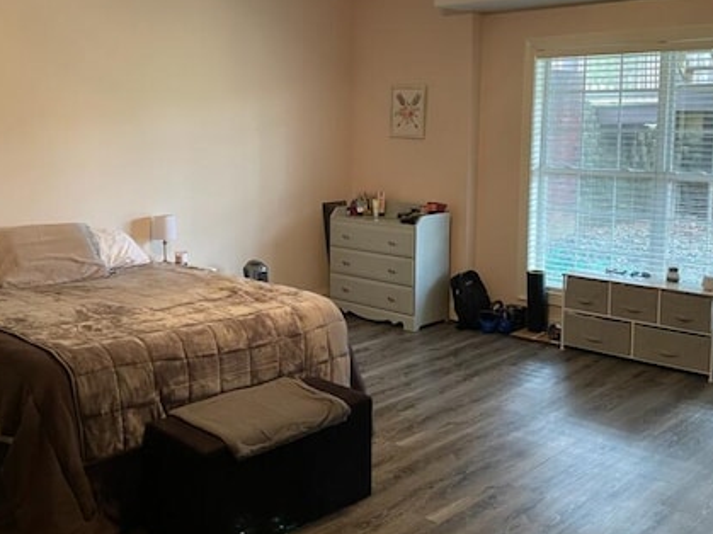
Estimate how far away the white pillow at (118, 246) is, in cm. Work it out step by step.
Opposite edges: (93, 230), (150, 261)
Physical size ~ 37.8 cm
Size in the image = sqrt((150 - 93)**2 + (261 - 230)**2) = 65 px
Focal length ~ 810 px
Depth = focal length * physical size / size in the image = 810 * 37.8 / 65 = 471.0 cm
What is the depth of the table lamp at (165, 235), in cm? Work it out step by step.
Opposite edges: (163, 214), (163, 261)
Physical size ~ 29.8 cm
Size in the image = 261 - 214 = 47 px
Depth = focal length * physical size / size in the image = 810 * 29.8 / 47 = 513.6 cm
